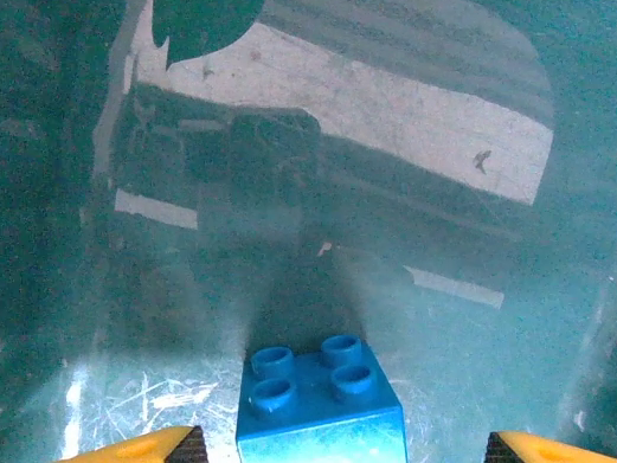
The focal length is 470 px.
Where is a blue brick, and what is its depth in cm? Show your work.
Location: (321, 444)
Endpoints: (240, 462), (405, 445)
Size in pixels = √((405 - 240)² + (462 - 445)²) = 166 px
True size ≈ 3.1 cm
Distance from the camera = focal length × true size / size in pixels = 470 × 3.1 / 166 = 8.8 cm
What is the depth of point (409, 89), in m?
0.10
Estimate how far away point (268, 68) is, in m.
0.10
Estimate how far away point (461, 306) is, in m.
0.12
